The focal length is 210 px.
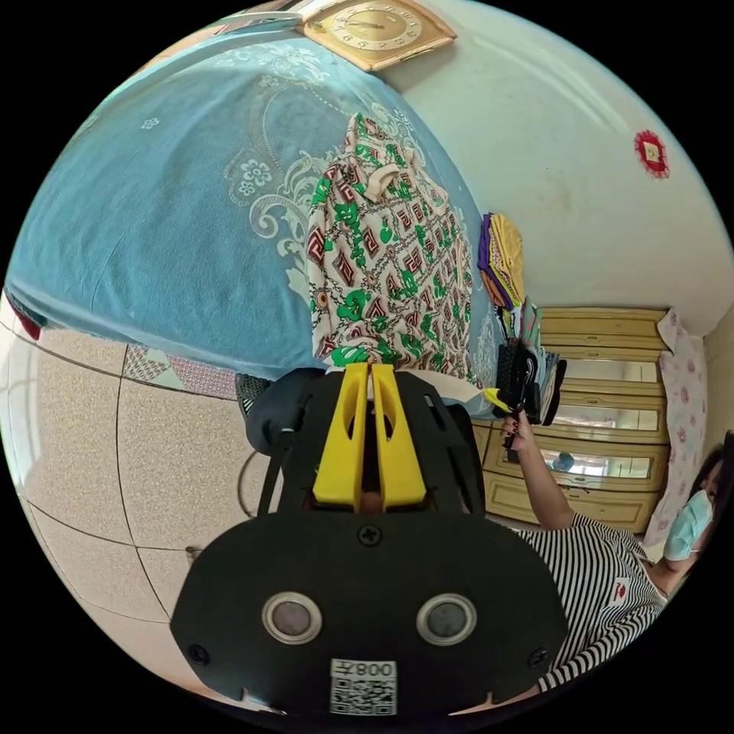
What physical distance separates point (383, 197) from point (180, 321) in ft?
1.28

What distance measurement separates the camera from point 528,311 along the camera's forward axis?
121.8 centimetres

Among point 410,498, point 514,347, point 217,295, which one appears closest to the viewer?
point 410,498

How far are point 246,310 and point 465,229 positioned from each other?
850 mm

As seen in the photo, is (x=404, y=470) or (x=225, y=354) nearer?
(x=404, y=470)

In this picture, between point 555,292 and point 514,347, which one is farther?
point 555,292

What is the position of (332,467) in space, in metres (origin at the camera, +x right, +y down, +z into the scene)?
(-0.013, 0.033, 0.069)

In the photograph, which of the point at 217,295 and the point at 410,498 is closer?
the point at 410,498

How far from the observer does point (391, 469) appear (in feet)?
0.23

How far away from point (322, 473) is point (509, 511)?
7.085 feet

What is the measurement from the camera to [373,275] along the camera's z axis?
31.1 cm

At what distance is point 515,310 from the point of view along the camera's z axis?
3.173ft

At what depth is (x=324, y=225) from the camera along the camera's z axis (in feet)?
0.75

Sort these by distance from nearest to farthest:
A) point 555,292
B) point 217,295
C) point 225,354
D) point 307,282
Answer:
point 217,295
point 225,354
point 307,282
point 555,292

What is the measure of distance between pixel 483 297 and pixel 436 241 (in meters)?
0.48

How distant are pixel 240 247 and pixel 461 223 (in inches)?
31.34

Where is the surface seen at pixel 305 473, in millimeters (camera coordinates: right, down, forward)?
(-22, 34, 66)

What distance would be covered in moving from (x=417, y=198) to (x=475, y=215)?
644mm

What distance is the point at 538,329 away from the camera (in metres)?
1.36

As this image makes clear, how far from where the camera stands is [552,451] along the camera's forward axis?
1.28 m

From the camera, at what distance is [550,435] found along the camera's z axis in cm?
131.9

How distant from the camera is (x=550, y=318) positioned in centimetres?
146.4

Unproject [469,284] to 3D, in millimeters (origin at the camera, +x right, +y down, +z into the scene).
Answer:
(331, -292, 632)
